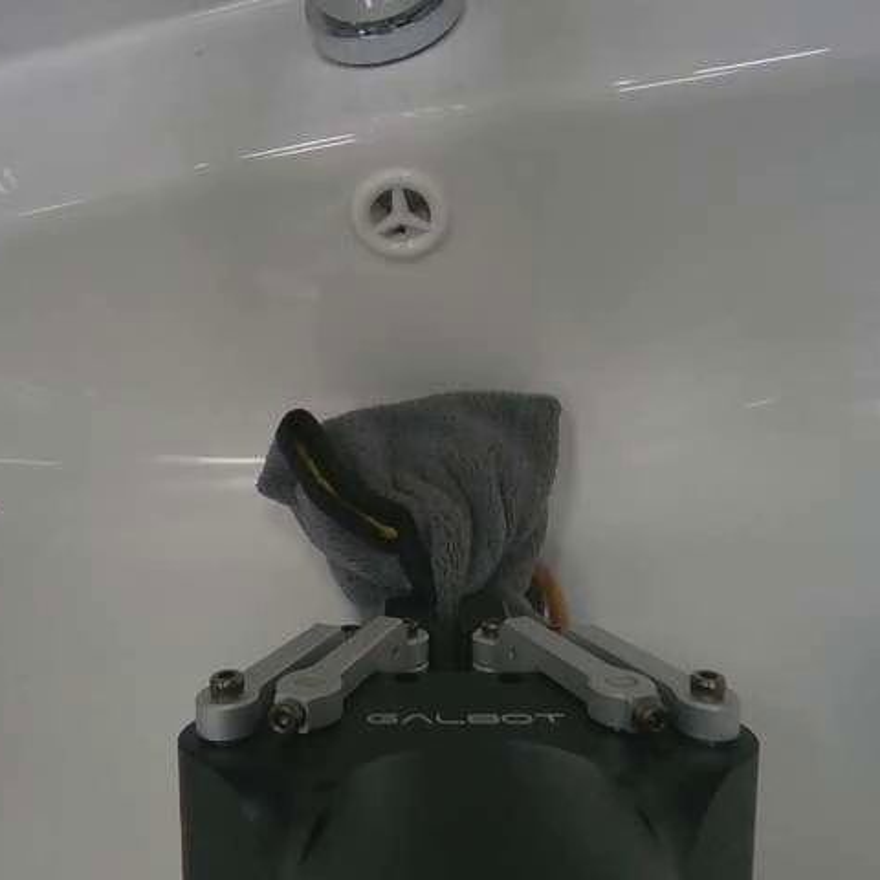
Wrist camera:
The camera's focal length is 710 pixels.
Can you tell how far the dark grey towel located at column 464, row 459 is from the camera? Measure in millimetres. 196
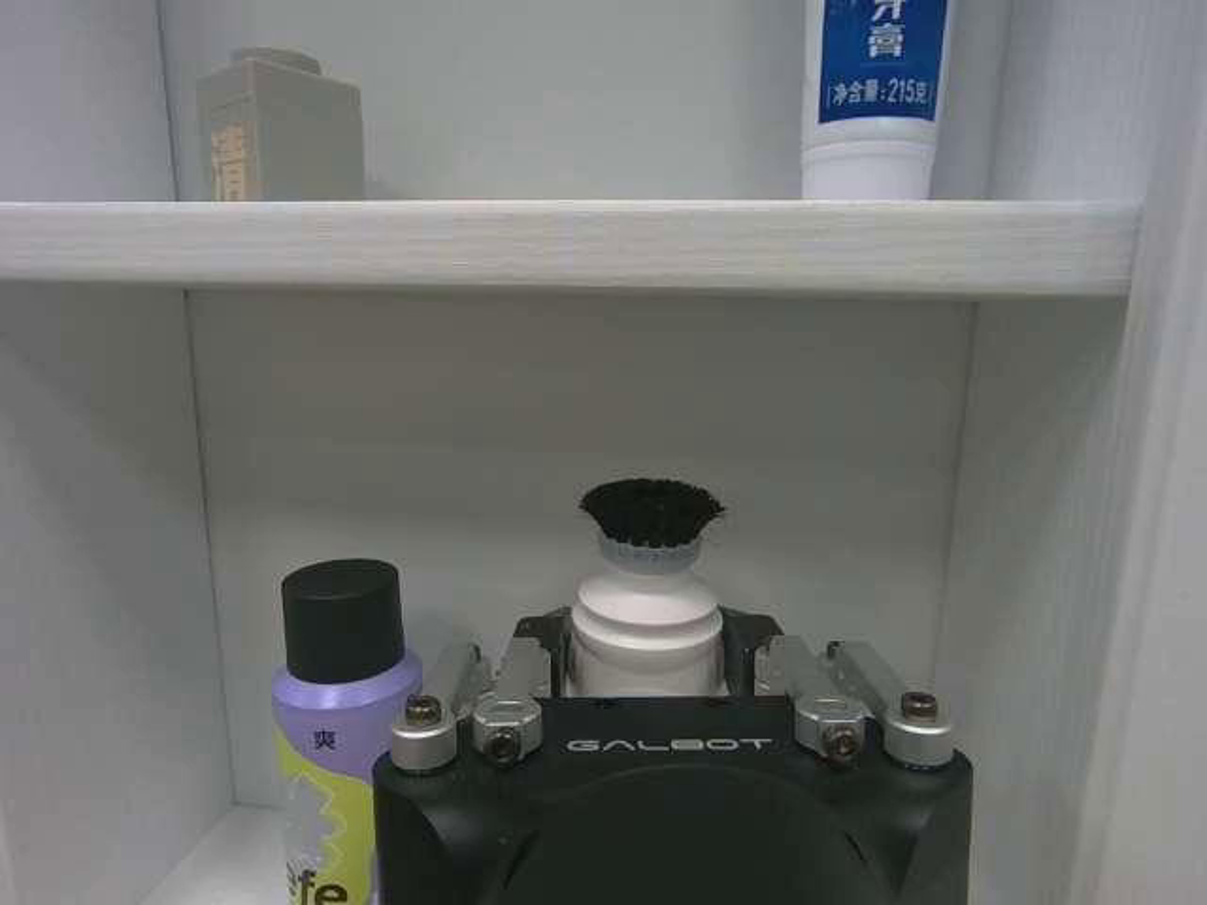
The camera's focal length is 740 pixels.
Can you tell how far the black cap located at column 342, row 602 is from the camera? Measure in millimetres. 208
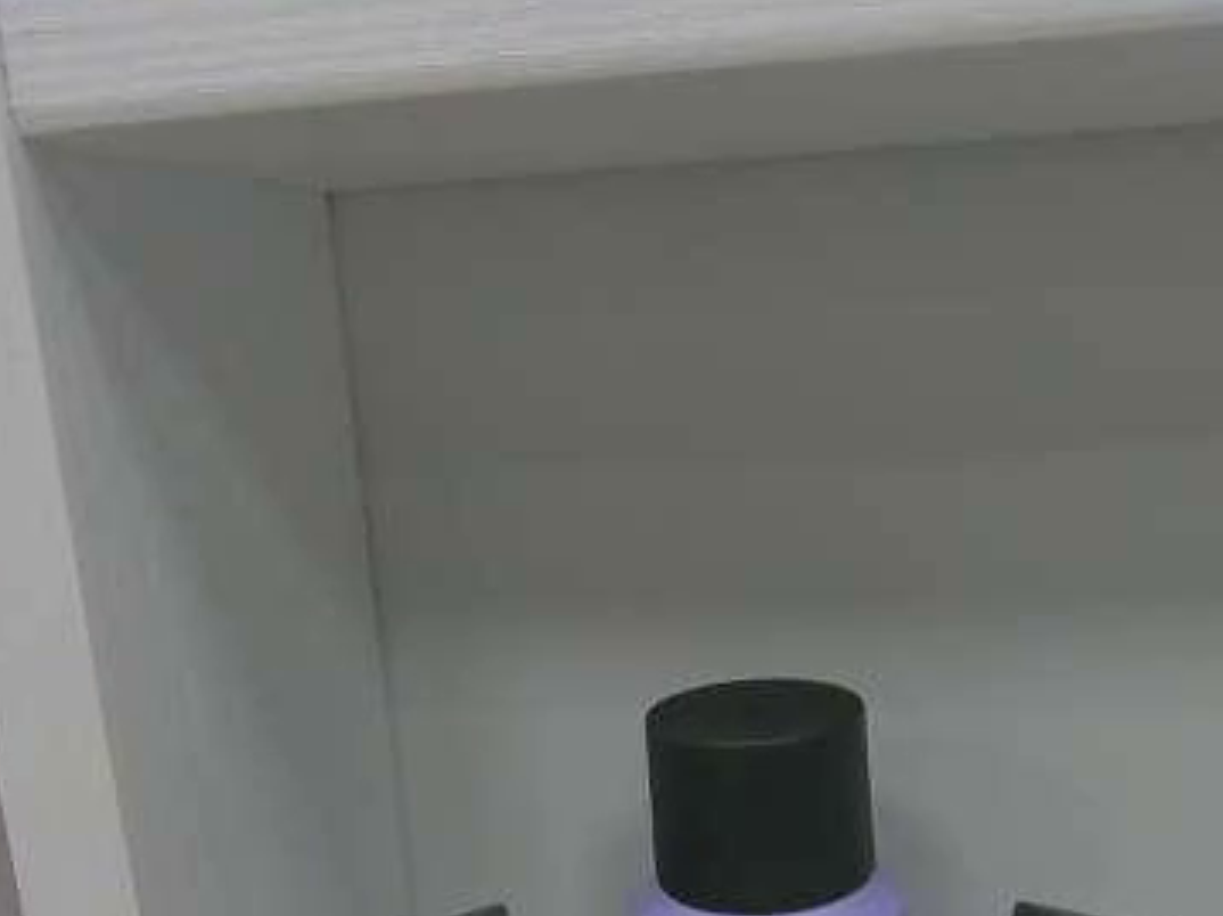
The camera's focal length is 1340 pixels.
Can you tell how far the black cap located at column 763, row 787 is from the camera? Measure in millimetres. 193
